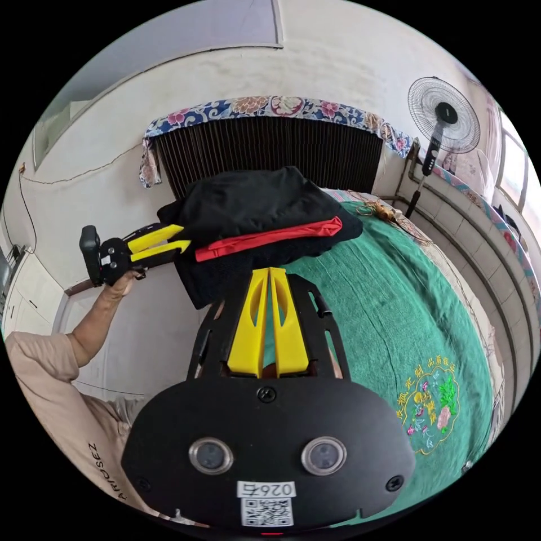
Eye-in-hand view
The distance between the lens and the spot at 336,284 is 407mm.
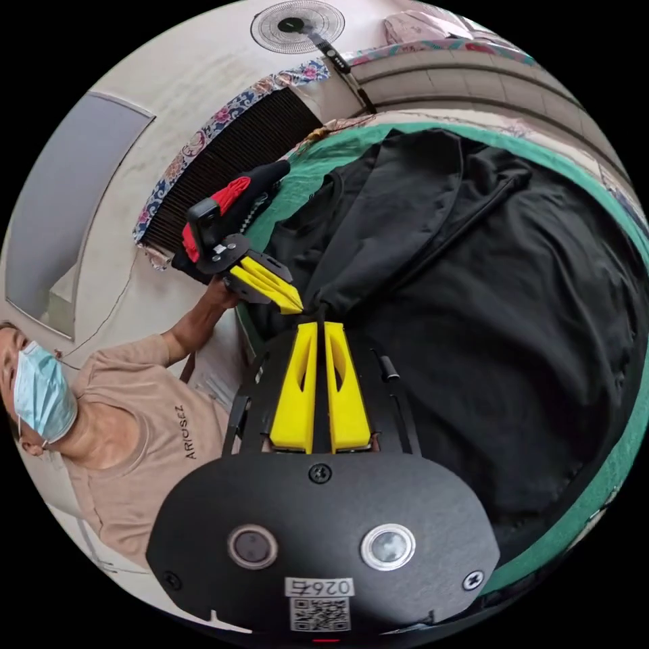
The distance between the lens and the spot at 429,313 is 185mm.
